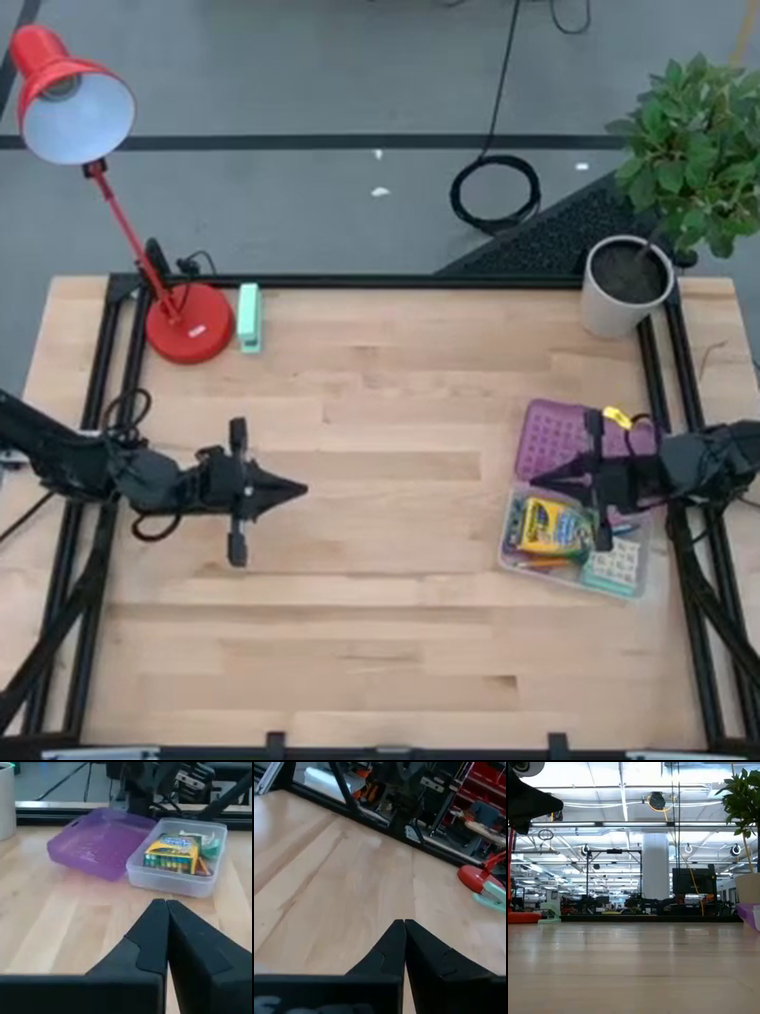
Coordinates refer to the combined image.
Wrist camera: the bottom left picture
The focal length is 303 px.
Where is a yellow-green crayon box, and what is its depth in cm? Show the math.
Pixel: (175, 856)
Edges: (148, 848), (197, 857)
Apparent size = sqrt((197 - 148)**2 + (857 - 848)**2) = 50 px
True size ~ 7.4 cm
Depth = focal length * true size / apparent size = 303 * 7.4 / 50 = 44.8 cm
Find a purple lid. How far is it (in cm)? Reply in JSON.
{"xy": [95, 844], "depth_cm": 54.6}
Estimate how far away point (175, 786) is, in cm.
46.7
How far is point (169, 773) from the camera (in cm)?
43.4
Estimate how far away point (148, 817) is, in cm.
64.6
